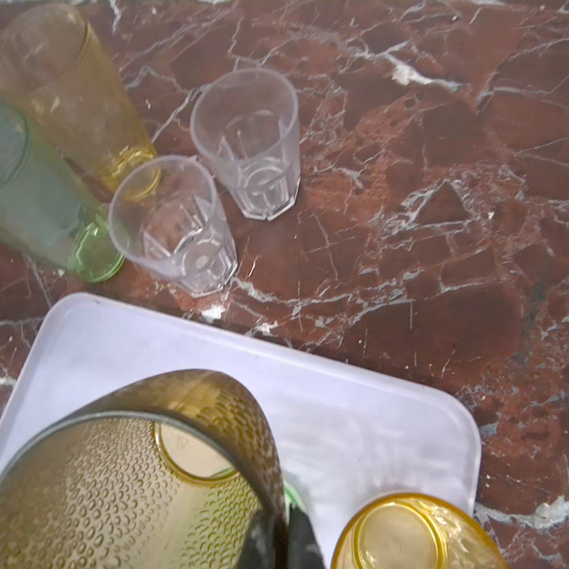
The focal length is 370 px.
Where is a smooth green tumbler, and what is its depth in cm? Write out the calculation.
Pixel: (6, 186)
Edges: (6, 245), (54, 149)
Span in pixels = √((54 − 6)² + (245 − 149)²) = 107 px
Physical span ≈ 7.5 cm
Distance = focal length × physical span ÷ span in pixels = 370 × 7.5 ÷ 107 = 25.9 cm
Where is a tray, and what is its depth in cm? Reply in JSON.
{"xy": [371, 434], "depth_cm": 28.2}
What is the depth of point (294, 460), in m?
0.288
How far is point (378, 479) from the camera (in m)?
0.273
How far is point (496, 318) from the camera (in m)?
0.294
